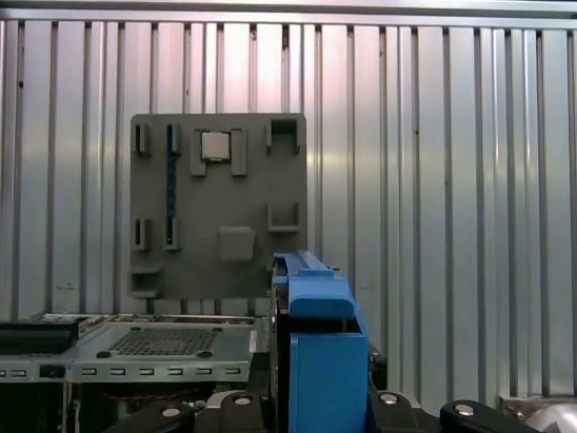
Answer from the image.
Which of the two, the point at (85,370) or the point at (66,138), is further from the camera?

point at (66,138)

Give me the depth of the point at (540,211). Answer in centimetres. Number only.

51.9

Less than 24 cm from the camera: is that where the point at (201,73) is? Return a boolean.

False

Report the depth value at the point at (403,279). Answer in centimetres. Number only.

50.8

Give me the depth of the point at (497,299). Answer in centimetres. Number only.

51.3

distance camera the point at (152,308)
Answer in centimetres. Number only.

49.1

